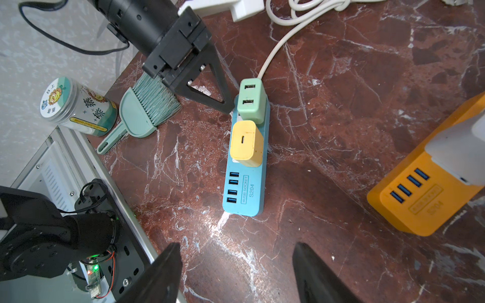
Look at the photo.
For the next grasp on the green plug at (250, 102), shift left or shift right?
right
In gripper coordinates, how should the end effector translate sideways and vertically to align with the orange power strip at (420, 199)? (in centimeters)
17.5 cm right / 2.3 cm down
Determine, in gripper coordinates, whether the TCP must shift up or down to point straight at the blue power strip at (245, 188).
down
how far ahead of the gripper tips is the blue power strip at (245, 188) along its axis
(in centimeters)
11.3 cm
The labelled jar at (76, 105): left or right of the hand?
left
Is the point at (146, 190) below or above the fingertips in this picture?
above
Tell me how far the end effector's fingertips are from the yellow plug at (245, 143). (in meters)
0.109 m
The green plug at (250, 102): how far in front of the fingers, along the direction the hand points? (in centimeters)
13.3 cm
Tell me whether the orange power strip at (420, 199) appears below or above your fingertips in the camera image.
above
